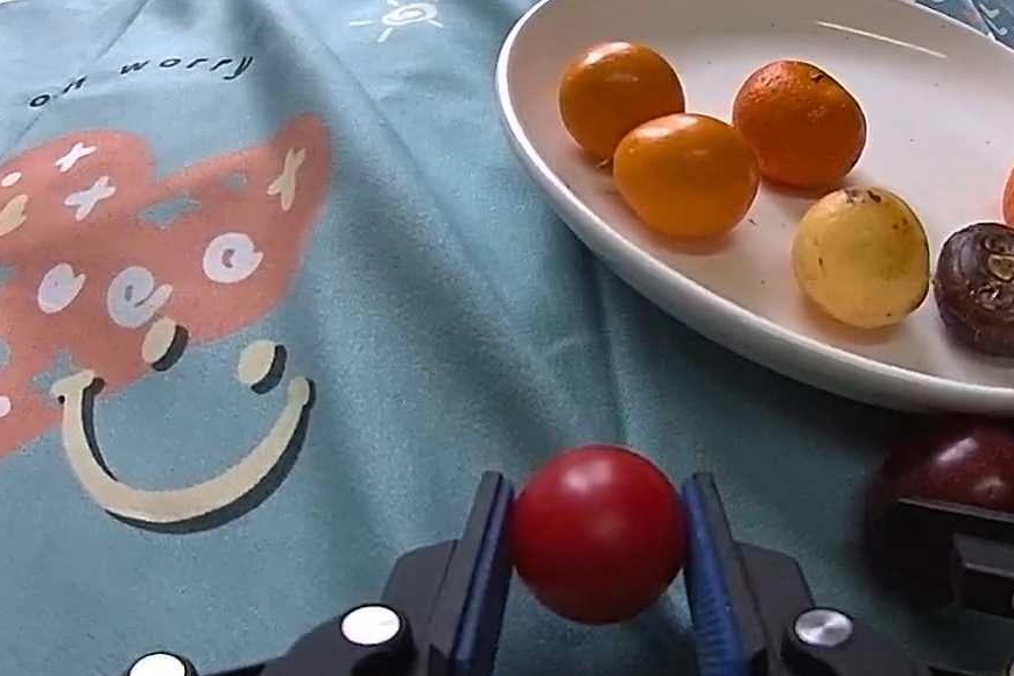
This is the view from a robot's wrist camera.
Compared to the teal cloth at pixel (127, 270), is the yellow fruit at pixel (861, 259) more to the left or to the right in this photo?
Answer:
right
If the gripper fingers can only open to 10 mm, is the red tomato at pixel (598, 532) narrow enough to fit between them?
Answer:
No
With respect to the image's vertical axis, is the red tomato at pixel (598, 532) displaced down or up from the teal cloth at pixel (127, 270)?
Answer:
down
Toward the red tomato at pixel (598, 532), does the yellow fruit at pixel (861, 259) need to move up or down in the image?
Answer:
down
The teal cloth at pixel (127, 270) doesn't move. Which way, right or left, does the red tomato at pixel (598, 532) need to travel in the image to reach it?
Answer:
left
Using the dark brown fruit at pixel (1001, 288) as the anchor, say whether the teal cloth at pixel (127, 270) is right or left of it in the image.
Answer:
left
